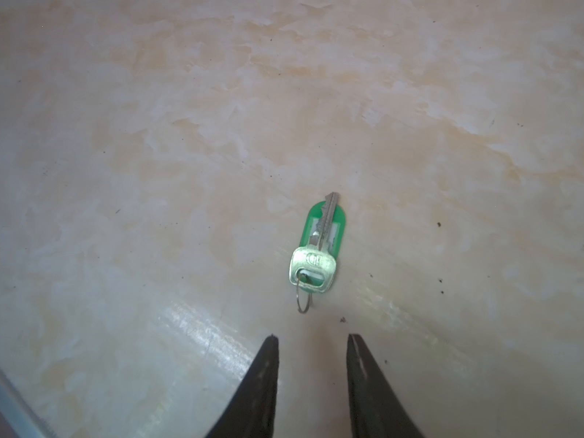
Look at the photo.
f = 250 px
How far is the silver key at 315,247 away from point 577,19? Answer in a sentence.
I'd say 8.9 in.

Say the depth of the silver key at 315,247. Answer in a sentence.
The camera is 5.3 in from the silver key at 315,247.

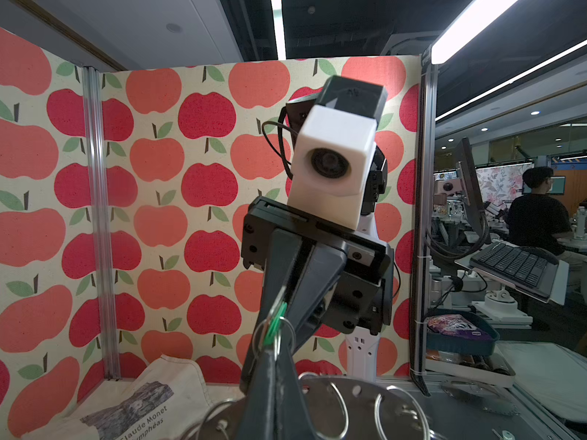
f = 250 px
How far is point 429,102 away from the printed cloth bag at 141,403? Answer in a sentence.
I'd say 42.4 in.

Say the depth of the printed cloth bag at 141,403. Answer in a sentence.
The camera is 23.1 in from the printed cloth bag at 141,403.

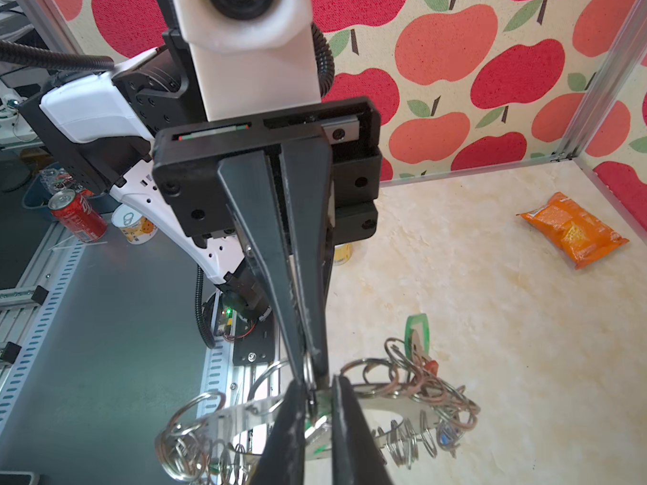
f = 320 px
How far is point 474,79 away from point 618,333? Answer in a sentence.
I'd say 19.2 in.

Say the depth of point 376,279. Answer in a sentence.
The camera is 24.9 in from point 376,279.

